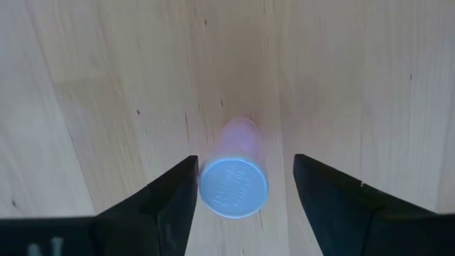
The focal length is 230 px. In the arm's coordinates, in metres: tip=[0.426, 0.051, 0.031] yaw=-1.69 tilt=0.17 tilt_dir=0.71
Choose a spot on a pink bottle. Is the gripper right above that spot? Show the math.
Pink bottle: pixel (236, 180)
Spot straight below the gripper: (249, 165)
Offset right in the image ≈ -0.004 m
Offset up in the image ≈ 0.003 m
Image right, in the arm's axes = (cos(yaw), sin(yaw)) = (cos(-1.69), sin(-1.69)) = (-0.119, -0.993)
Image up, in the arm's axes = (-sin(yaw), cos(yaw)) = (0.993, -0.119)
Move = offset right · image right + offset up · image up = -0.004 · (-0.119, -0.993) + 0.003 · (0.993, -0.119) = (0.003, 0.004) m
Target = tip + move = (0.426, 0.051) + (0.003, 0.004) = (0.429, 0.055) m
Length of the move = √(0.003² + 0.004²) = 0.005 m
Lined up (within 0.02 m)? 0.005 < 0.02, so yes
